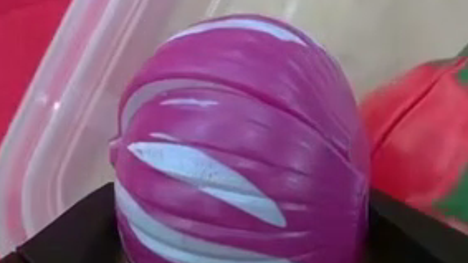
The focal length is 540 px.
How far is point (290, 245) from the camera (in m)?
0.075
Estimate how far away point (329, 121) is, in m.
0.080
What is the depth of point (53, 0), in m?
0.155
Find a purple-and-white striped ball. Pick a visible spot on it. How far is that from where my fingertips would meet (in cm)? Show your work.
Where the fingertips would meet: at (247, 214), depth ≈ 11.0 cm
Purple-and-white striped ball: at (238, 151), depth ≈ 7.3 cm
Forward = object depth - fingertip depth = 7.3 - 11.0 = -3.7 cm
Right of the fingertips ≈ -0.5 cm
Down from the fingertips ≈ -1.5 cm
Total distance = √(forward² + right² + down²) = √((-3.7)² + (-0.5)² + (-1.5)²) = 4.0 cm
